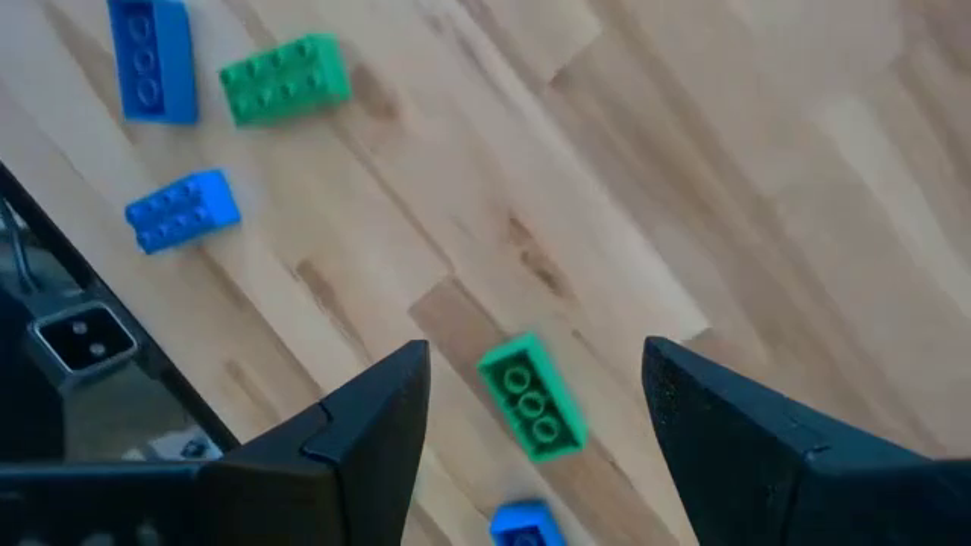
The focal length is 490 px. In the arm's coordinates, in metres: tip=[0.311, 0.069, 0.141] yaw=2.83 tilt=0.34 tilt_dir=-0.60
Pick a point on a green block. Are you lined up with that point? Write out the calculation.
Green block: pixel (527, 387)
Going straight down, the gripper lands at: (613, 236)
Gap right in the picture ≈ -0.038 m
Gap up in the picture ≈ -0.081 m
Picture right, in the arm's axes = (cos(yaw), sin(yaw)) = (cos(2.83), sin(2.83)) = (-0.952, 0.307)
Picture up, in the arm's axes = (-sin(yaw), cos(yaw)) = (-0.307, -0.952)
Move = gap right × picture right + gap up × picture up = -0.038 × (-0.952, 0.307) + (-0.081) × (-0.307, -0.952) = (0.061, 0.065) m
Target = tip + move = (0.311, 0.069) + (0.061, 0.065) = (0.372, 0.134) m
Distance to move = √(0.061² + 0.065²) = 0.089 m
Lined up (within 0.02 m)? 0.089 ≥ 0.02, so no
